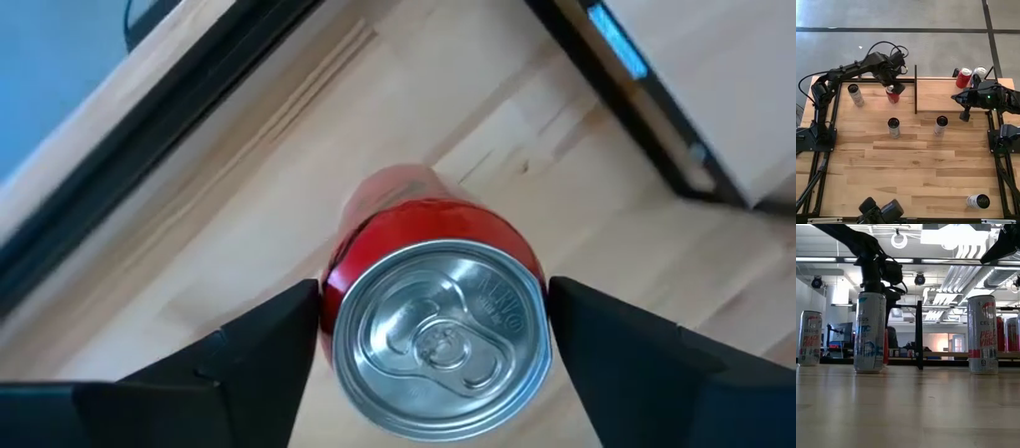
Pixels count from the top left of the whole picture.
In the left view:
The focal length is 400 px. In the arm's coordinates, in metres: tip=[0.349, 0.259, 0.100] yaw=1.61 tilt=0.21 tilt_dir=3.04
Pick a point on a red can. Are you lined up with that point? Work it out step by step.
Red can: pixel (434, 325)
Going straight down, the gripper lands at: (438, 297)
Error right in the picture ≈ -0.002 m
Error up in the picture ≈ -0.003 m
Picture right, in the arm's axes = (cos(yaw), sin(yaw)) = (cos(1.61), sin(1.61)) = (-0.039, 0.999)
Picture up, in the arm's axes = (-sin(yaw), cos(yaw)) = (-0.999, -0.039)
Move = error right × picture right + error up × picture up = -0.002 × (-0.039, 0.999) + (-0.003) × (-0.999, -0.039) = (0.003, -0.002) m
Target = tip + move = (0.349, 0.259) + (0.003, -0.002) = (0.352, 0.257) m
Distance to move = √(0.003² + (-0.002)²) = 0.004 m
Lined up (within 0.02 m)? 0.004 < 0.02, so yes
